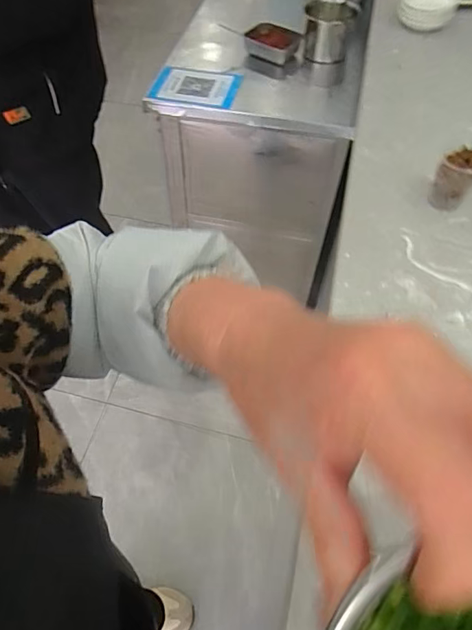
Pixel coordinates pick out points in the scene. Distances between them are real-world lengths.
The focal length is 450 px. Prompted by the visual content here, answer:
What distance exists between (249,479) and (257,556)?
0.20 metres

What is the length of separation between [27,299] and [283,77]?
1.01 m

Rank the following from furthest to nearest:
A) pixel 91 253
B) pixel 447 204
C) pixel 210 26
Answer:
pixel 210 26, pixel 447 204, pixel 91 253

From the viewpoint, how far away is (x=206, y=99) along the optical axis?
102.5cm

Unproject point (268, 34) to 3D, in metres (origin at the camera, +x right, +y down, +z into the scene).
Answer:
(0.076, -0.683, 1.096)

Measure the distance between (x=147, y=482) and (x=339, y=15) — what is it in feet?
4.17

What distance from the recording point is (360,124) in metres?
0.78

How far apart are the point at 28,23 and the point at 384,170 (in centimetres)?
57.5

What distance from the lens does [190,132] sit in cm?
106.4

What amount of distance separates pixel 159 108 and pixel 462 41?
0.62 meters

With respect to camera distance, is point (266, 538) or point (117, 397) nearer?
point (266, 538)

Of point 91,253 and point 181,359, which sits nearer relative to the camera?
point 181,359

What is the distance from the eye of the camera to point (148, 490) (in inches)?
49.48

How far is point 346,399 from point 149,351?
15.3 centimetres

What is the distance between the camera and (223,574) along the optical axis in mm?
1137

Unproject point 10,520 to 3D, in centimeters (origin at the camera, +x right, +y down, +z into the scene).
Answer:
(-11.0, 10.0, 21.2)

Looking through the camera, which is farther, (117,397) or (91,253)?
(117,397)

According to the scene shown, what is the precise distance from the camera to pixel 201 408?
4.561ft

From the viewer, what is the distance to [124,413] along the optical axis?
1364mm

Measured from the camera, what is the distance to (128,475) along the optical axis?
1.27m

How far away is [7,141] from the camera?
0.77m

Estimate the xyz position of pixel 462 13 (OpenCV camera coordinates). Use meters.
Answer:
(0.436, -0.587, 0.902)

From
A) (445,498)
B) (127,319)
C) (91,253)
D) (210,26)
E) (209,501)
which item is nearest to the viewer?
(445,498)
